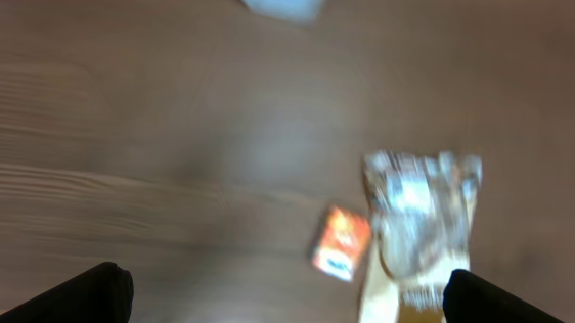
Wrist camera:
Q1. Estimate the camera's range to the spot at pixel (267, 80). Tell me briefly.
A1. The spot at pixel (267, 80) sits about 419 mm away.

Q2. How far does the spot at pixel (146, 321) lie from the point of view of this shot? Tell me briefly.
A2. Estimated at 388 mm.

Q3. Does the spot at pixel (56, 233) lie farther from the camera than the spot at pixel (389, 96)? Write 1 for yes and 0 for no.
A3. 0

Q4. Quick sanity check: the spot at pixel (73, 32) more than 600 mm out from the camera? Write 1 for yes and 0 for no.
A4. 0

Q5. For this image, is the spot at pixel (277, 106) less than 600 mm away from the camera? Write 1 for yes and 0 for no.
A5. 1

